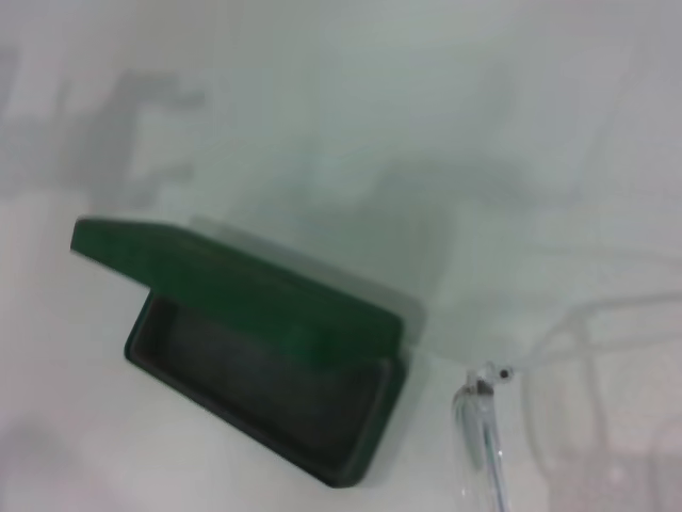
**How far is pixel (131, 53) from me, looking through this camera? I need it in centimeters. Number only.**
45.0

**Where along the depth axis is pixel (445, 238), counting from the camera? I need it in centimeters. Number only.**
30.8

**What depth does the camera see pixel (54, 117) at? I need it in centimeters. Number only.**
47.9

**Which of these two is further from the camera: pixel (226, 164), pixel (595, 434)?**
pixel (226, 164)

**As seen in the photo, which lies farther from the camera: pixel (247, 112) or pixel (532, 105)?**
pixel (247, 112)

